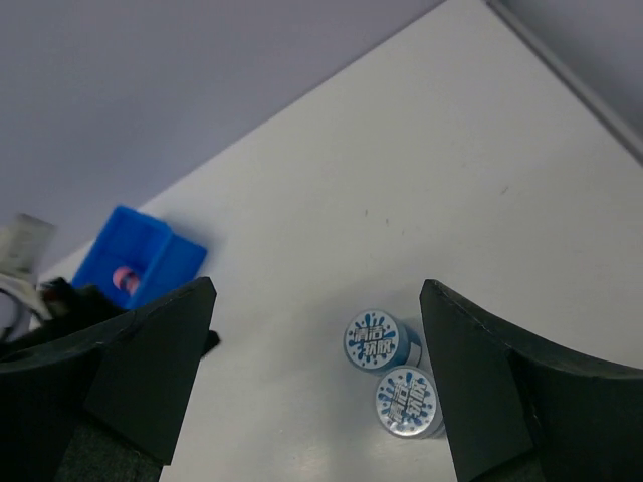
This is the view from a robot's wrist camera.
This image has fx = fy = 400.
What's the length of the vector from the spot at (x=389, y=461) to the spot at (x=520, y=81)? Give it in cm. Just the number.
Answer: 48.6
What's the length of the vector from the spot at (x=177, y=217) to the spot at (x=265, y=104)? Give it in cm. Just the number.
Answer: 27.2
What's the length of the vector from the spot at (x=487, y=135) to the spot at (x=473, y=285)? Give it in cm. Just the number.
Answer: 20.0
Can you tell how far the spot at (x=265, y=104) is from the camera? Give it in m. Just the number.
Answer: 0.715
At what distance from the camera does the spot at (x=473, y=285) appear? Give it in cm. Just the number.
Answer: 43.8
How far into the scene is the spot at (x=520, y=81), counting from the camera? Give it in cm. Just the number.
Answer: 50.9
